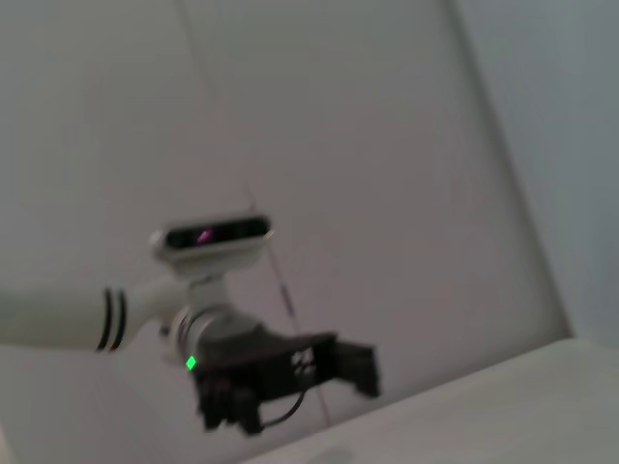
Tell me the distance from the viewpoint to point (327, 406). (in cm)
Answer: Roughly 85.6 cm.
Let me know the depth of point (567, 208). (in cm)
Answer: Roughly 78.7 cm from the viewpoint.
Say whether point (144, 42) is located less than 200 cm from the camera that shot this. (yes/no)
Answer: Yes
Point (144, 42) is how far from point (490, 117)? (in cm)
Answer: Around 50.7 cm.
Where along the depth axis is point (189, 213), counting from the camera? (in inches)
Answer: Close to 32.2 in.
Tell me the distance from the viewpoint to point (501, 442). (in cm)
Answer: Depth: 64.5 cm.
